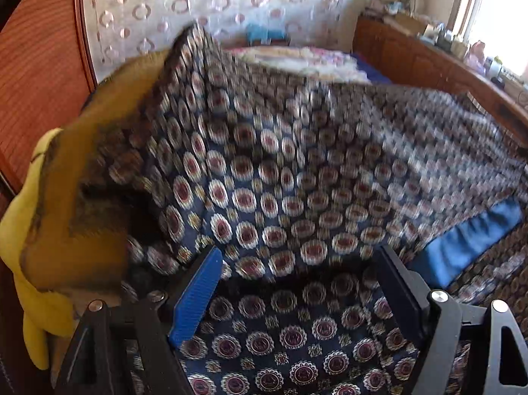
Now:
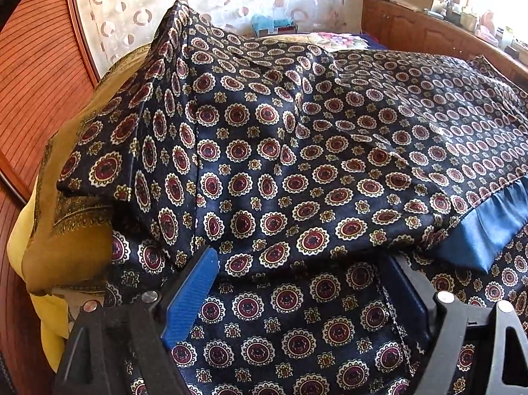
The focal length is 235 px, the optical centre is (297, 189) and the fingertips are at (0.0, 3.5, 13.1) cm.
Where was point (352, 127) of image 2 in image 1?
[341, 160]
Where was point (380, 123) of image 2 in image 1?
[366, 158]
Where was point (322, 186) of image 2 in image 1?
[315, 210]
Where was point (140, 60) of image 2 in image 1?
[151, 70]
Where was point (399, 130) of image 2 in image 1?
[382, 164]
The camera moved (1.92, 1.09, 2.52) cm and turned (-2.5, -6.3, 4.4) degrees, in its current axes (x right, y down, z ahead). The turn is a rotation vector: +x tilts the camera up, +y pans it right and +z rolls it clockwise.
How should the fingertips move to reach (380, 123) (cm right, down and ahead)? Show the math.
In image 1: (366, 158)
Lens distortion: too large to triangulate
Estimated depth ≈ 17.1 cm
Right of the camera ≈ 6.5 cm
Down from the camera ≈ -5.2 cm
From the fingertips = (right, down, depth) - fingertips = (6.5, -5.2, 17.1) - (0.0, 3.5, 13.1) = (6.5, -8.7, 4.0) cm
Would closing now pinch that exact spot? no
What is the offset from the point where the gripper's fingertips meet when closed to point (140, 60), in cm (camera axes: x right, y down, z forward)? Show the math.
In image 1: (151, 70)
Lens distortion: too large to triangulate
Estimated depth ≈ 16.5 cm
Right of the camera ≈ -15.5 cm
Down from the camera ≈ -12.8 cm
From the fingertips = (right, down, depth) - fingertips = (-15.5, -12.8, 16.5) - (0.0, 3.5, 13.1) = (-15.5, -16.3, 3.4) cm
Would closing now pinch that exact spot? no
